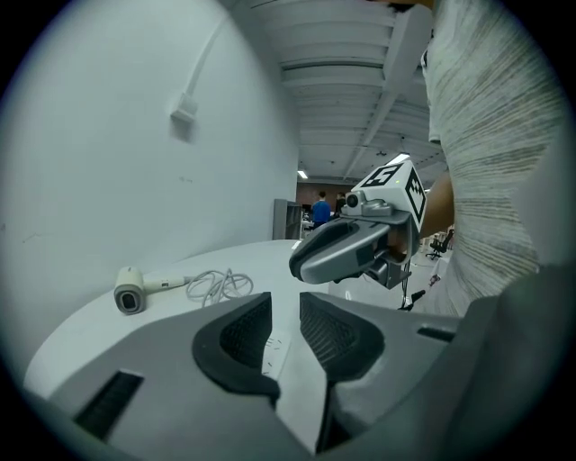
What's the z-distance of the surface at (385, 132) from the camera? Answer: 77.8 inches
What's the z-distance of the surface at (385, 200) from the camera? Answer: 5.3 inches
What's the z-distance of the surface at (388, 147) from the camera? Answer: 97.0 inches
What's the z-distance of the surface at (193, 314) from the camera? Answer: 2.5 inches
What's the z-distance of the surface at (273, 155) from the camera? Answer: 44.9 inches
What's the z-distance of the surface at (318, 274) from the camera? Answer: 4.4 inches
